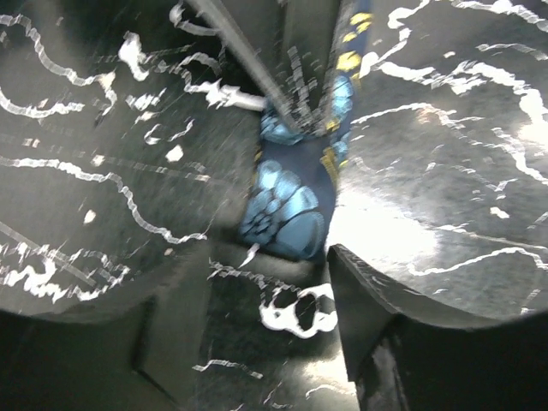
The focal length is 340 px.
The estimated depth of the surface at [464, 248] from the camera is 17 cm.
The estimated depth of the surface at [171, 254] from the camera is 16 cm.
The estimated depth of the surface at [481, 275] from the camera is 17 cm.
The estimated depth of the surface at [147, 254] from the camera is 15 cm.
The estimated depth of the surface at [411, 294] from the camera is 9 cm.
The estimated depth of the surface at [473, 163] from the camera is 17 cm.
